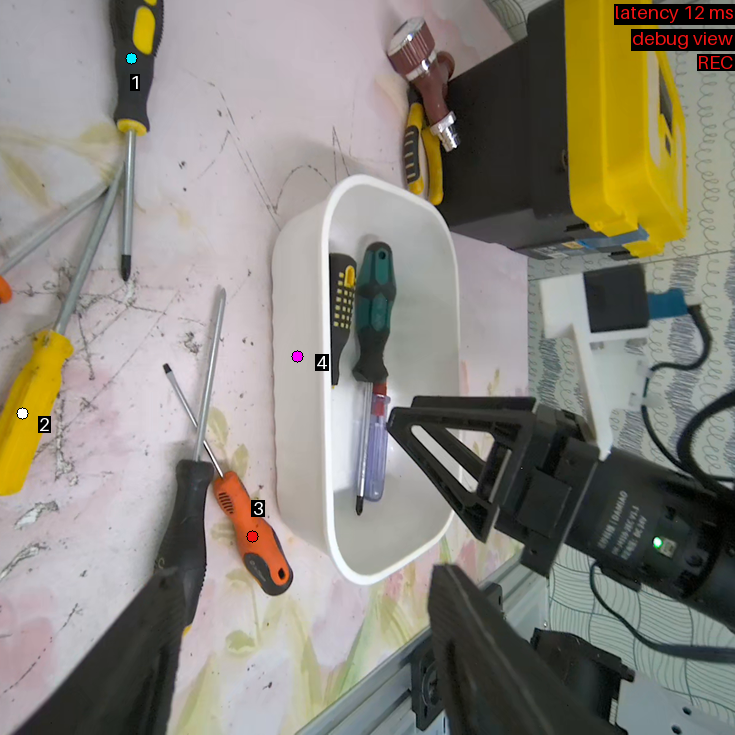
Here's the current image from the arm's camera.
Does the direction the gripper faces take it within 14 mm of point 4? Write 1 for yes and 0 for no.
0
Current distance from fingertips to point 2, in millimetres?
~149 mm
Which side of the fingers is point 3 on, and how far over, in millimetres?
34 mm to the left
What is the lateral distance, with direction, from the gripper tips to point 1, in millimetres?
89 mm to the left
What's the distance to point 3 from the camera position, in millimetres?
~257 mm
